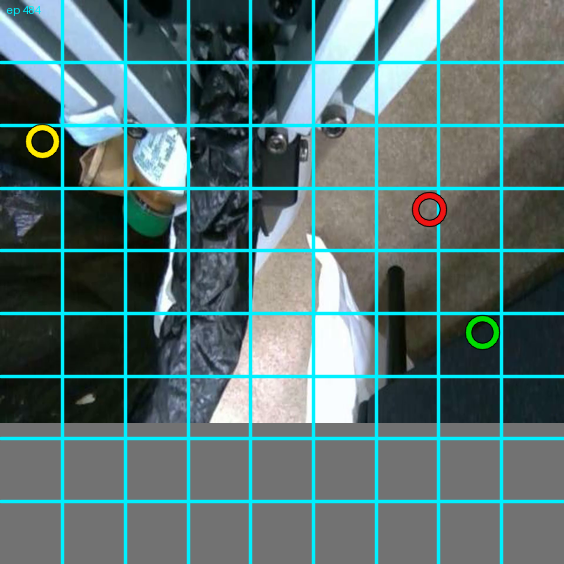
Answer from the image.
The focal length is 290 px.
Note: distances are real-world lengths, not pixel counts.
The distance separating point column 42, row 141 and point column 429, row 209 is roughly 44.5 centimetres.
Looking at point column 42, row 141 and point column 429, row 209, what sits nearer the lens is point column 42, row 141.
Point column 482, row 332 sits 23.9 centimetres from the camera.
